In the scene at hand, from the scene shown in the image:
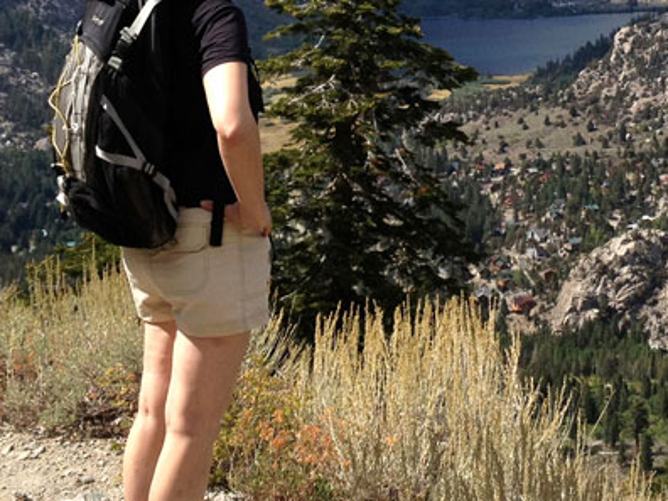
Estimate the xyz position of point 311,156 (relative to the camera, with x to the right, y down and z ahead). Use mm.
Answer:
(-265, -1170, 13471)

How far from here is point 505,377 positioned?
4.33 metres

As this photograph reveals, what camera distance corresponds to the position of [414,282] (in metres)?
13.7

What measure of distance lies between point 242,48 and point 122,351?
351cm

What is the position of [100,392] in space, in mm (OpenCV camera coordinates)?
(-1271, 780, 6272)

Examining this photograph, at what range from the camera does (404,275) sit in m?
13.7

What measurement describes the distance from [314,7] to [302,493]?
32.7 feet

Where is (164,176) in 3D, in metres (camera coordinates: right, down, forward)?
(-0.47, -0.21, 3.15)

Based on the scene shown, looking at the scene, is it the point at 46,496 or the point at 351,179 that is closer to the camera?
the point at 46,496

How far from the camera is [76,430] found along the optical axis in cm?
615

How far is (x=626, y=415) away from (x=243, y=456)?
68.3m

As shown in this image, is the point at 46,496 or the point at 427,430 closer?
the point at 427,430

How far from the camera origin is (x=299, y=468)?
15.0 ft

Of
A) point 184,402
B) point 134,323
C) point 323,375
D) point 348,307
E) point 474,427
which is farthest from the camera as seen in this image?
point 348,307

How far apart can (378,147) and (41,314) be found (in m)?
6.69

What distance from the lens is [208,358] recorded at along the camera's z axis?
3.34 meters

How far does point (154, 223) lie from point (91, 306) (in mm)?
3764

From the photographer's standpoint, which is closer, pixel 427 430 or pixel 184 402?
pixel 184 402

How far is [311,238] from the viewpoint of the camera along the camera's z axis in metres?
13.3

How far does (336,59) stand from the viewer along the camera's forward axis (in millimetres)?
13436

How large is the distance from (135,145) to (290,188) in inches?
410

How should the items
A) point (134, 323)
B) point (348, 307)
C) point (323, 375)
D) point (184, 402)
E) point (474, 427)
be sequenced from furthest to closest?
1. point (348, 307)
2. point (134, 323)
3. point (323, 375)
4. point (474, 427)
5. point (184, 402)

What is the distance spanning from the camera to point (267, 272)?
3.37m
